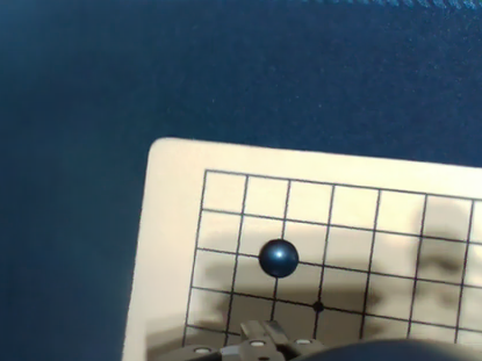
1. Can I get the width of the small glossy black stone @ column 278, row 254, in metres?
0.02
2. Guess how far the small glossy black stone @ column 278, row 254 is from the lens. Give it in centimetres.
29
